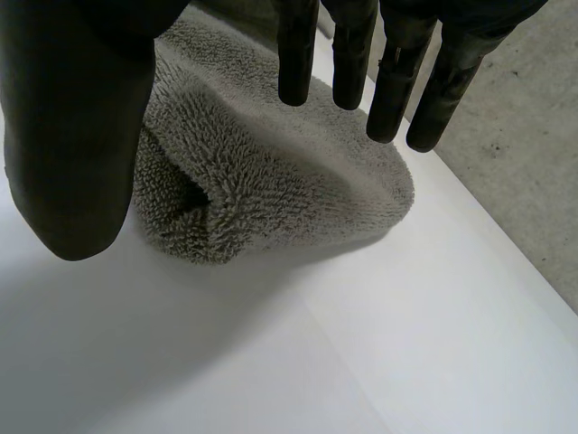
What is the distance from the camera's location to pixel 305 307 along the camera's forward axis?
0.596ft

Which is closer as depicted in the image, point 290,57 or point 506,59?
point 290,57

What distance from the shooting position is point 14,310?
0.361 ft

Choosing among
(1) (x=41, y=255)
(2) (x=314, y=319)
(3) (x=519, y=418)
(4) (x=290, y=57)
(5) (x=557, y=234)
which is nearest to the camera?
(1) (x=41, y=255)

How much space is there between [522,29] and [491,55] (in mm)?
50

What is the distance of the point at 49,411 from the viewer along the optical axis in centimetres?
10.1

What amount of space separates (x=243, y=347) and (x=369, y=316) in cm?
9.2

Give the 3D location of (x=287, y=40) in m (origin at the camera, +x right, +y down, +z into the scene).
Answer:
(0.001, -0.071, 0.144)

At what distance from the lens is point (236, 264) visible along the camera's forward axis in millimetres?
172

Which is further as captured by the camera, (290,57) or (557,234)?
(557,234)

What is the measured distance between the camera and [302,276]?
196mm

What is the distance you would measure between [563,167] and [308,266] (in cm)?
54.1

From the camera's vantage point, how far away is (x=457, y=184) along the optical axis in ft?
1.940

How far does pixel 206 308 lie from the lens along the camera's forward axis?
5.83 inches

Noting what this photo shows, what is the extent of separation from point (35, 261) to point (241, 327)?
8.1 centimetres

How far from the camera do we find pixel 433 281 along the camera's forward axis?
0.290 metres

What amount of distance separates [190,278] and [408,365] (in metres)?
0.136

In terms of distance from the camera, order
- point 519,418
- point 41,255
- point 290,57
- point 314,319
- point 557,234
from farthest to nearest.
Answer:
point 557,234 → point 519,418 → point 314,319 → point 290,57 → point 41,255

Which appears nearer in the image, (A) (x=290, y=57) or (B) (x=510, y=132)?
(A) (x=290, y=57)

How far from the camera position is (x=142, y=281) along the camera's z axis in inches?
5.47

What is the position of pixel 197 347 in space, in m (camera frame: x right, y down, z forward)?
(-0.034, 0.051, 0.135)

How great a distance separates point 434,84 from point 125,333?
0.137 m

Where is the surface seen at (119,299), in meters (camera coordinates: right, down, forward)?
(-0.061, 0.031, 0.130)
